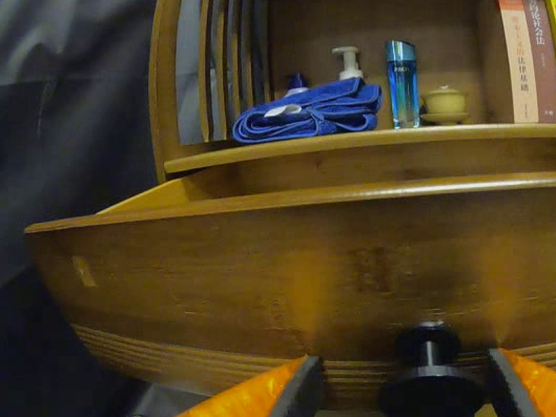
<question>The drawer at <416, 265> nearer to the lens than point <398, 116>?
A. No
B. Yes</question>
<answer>B. Yes</answer>
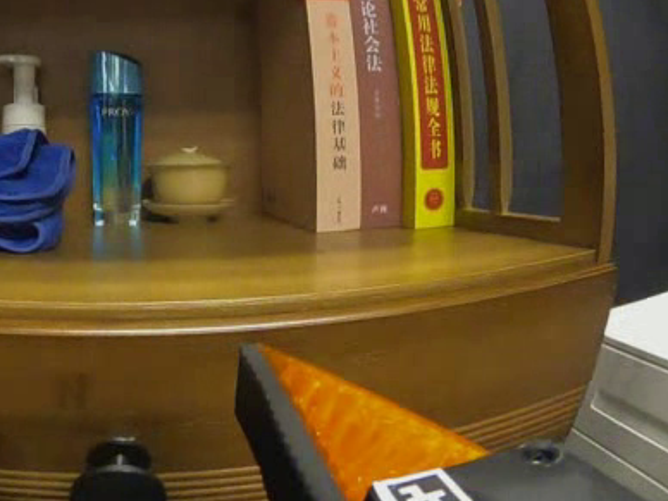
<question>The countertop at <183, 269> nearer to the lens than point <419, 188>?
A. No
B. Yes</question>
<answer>B. Yes</answer>
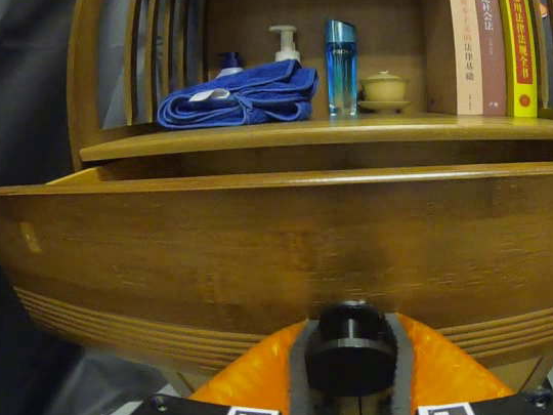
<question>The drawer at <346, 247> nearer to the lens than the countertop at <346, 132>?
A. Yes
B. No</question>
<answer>A. Yes</answer>
